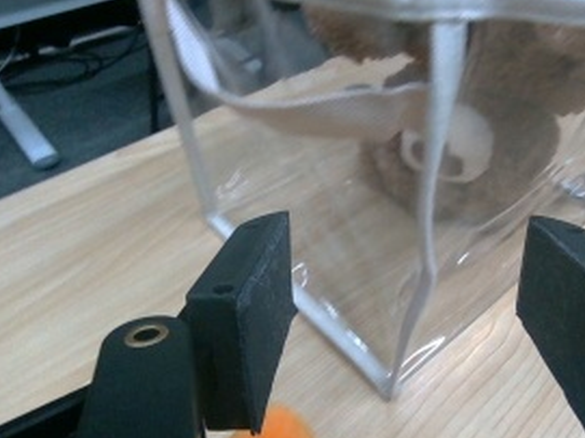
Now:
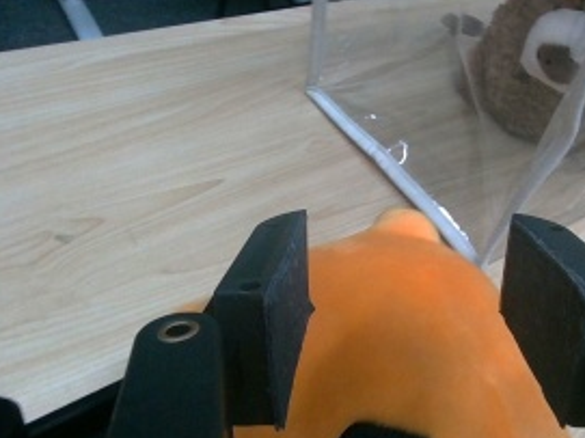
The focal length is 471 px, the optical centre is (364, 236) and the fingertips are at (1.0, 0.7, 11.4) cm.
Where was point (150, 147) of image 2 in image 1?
[44, 327]
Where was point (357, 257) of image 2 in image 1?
out of view
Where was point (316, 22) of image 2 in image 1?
[188, 144]
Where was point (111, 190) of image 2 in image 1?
[5, 390]
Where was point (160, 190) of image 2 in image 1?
[57, 377]
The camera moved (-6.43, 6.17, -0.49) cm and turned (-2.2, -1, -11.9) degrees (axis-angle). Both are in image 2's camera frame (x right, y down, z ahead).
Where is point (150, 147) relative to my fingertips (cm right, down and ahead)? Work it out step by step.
Match in image 1: (44, 327)
Lens distortion: small
Without the rotation = (44, 327) rotated by (2.2, 1, 11.9) degrees = (47, 242)
Shift in x = 47 - 150 = -103 px
Pixels from centre = 47 - 364 = -317 px
Depth = (focal length * move right - pixels from centre * move ahead) / shift = (471 * (-6.43) - (-317) * (-0.49)) / (-103) = (-3028.53 - 155.33) / (-103) = -3183.86 / (-103) = 30.9 cm
Right of the camera ≈ -14.2 cm
Down from the camera ≈ -5.8 cm
From the fingertips = (right, down, depth) - fingertips = (-14.2, -5.8, 30.9) - (1.0, 0.7, 11.4) = (-15.2, -6.5, 19.5) cm
Between the fingers? no
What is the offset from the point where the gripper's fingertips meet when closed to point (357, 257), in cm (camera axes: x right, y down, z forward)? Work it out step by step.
Match in image 1: out of view, so can't triangulate
Depth ≈ 15.3 cm
Right of the camera = (x - centre x) * depth / focal length = (357 - 364) * 15.3 / 471 = -0.2 cm
Down from the camera = (y - centre y) * depth / focal length = (257 - 236) * 15.3 / 471 = 0.7 cm
From the fingertips = (right, down, depth) - fingertips = (-0.2, 0.7, 15.3) - (1.0, 0.7, 11.4) = (-1.2, 0.0, 3.9) cm
Between the fingers? no
